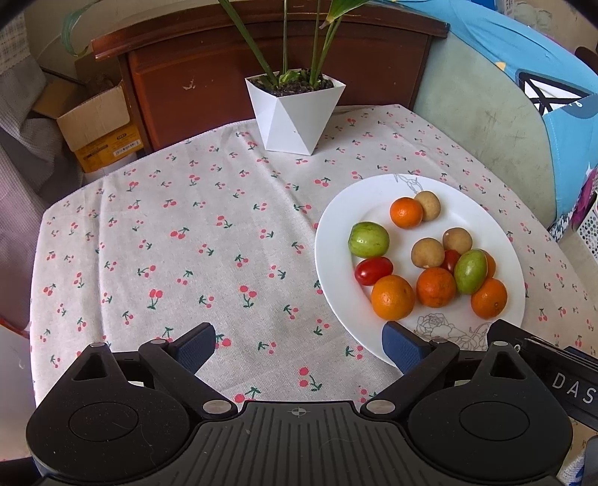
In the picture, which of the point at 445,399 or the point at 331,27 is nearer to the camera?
the point at 445,399

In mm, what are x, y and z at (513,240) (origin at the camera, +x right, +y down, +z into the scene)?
(242, -21, 251)

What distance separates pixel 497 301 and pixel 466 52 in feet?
1.270

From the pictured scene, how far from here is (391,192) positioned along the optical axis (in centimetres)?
26.3

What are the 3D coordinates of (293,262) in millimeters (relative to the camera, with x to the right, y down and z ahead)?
(-6, 3, 226)

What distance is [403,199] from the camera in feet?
0.764

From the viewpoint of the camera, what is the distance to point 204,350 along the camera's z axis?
0.123m

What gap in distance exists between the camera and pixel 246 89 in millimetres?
299

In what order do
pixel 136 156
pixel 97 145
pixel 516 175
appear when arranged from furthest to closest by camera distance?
pixel 136 156 > pixel 97 145 > pixel 516 175

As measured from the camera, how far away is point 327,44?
0.224 m

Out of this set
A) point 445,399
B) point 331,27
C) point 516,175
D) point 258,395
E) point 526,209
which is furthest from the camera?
point 516,175

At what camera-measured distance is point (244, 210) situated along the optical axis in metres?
0.258

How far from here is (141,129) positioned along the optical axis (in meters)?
0.279

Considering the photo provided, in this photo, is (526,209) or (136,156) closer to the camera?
(526,209)

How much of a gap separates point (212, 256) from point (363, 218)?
5.40 inches

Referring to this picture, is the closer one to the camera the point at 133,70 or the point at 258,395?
the point at 258,395

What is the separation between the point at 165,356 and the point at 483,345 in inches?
8.39

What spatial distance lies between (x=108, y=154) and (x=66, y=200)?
170mm

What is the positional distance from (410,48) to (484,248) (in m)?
0.333

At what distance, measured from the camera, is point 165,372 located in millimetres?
73

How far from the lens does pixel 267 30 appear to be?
233mm

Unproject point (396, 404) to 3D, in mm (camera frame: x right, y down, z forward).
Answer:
(24, 37, 61)

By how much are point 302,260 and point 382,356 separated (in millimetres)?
100
